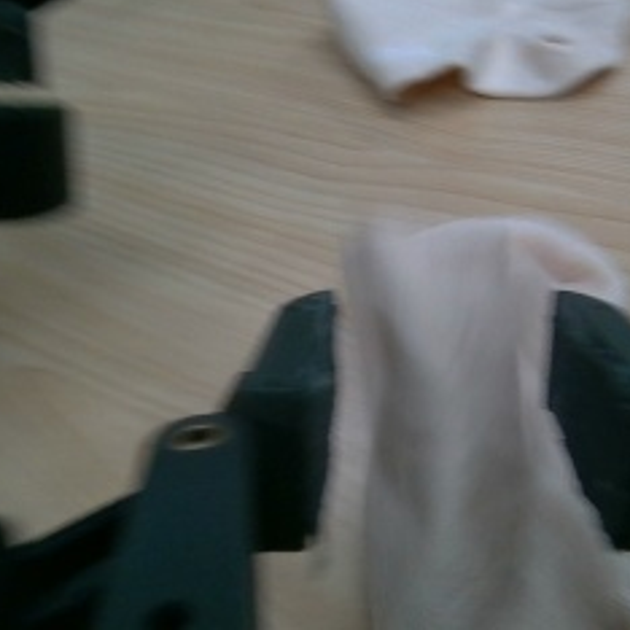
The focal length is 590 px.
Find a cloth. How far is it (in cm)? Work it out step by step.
Location: (531, 36)
Edges: (340, 40), (625, 40)
Apparent size = 625 - 340 = 285 px
Actual size ≈ 11.4 cm
Depth = focal length × actual size / apparent size = 590 × 11.4 / 285 = 23.6 cm
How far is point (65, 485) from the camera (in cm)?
14.8
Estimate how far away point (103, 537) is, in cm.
6.2
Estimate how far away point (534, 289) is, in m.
0.158
